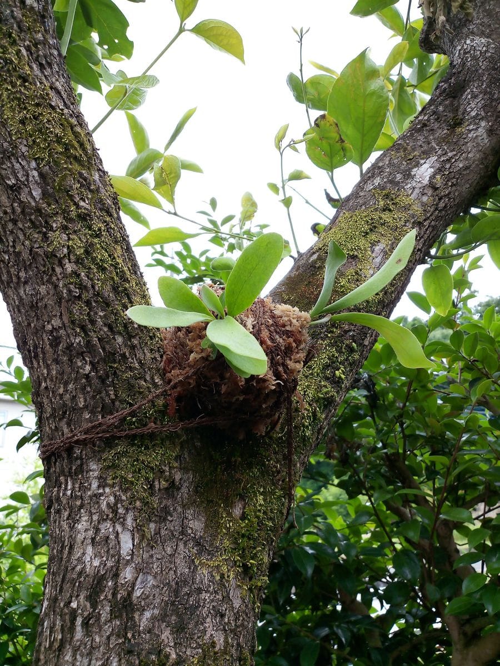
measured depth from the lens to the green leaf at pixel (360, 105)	31.6 inches
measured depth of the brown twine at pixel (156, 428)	24.0 inches
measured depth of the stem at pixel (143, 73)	31.6 inches
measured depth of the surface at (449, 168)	32.3 inches
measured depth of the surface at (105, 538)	22.6 inches
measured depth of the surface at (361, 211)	31.4 inches
